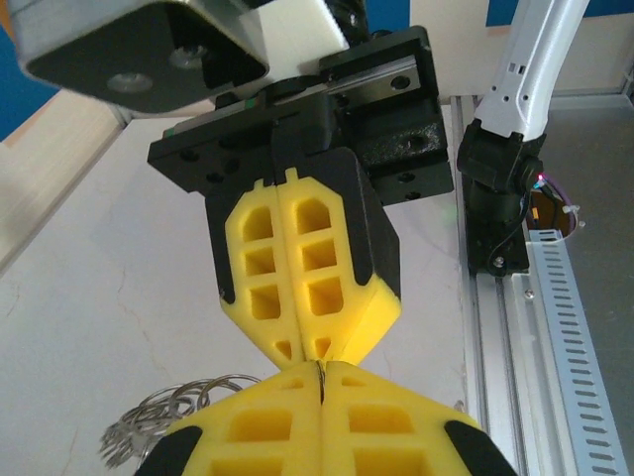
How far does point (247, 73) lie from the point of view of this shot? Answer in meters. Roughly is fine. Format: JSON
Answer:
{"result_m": 0.09}
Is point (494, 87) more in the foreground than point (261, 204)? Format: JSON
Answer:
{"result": false}
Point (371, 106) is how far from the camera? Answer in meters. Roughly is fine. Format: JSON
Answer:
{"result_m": 0.13}
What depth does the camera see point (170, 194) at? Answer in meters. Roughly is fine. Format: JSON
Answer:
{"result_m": 0.69}
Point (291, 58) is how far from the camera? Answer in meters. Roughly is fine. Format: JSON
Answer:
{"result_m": 0.13}
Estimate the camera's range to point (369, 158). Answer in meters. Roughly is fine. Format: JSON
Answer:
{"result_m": 0.14}
